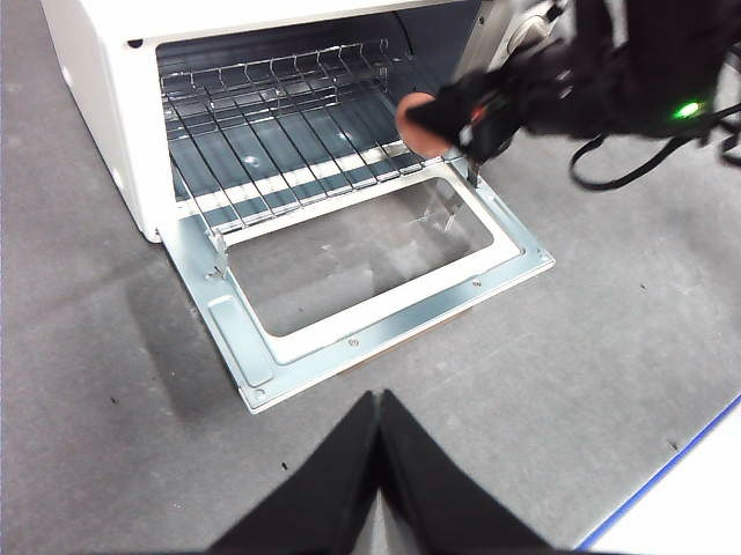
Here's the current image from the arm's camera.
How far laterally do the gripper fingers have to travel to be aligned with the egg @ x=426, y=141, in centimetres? right 3.8 cm
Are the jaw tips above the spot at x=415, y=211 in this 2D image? no
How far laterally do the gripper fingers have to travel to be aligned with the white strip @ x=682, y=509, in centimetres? right 23.5 cm
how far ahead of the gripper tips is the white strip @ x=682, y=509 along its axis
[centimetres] 21.7 cm
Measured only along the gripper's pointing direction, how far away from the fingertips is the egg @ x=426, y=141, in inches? 13.3 in
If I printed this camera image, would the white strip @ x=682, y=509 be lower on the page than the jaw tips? yes
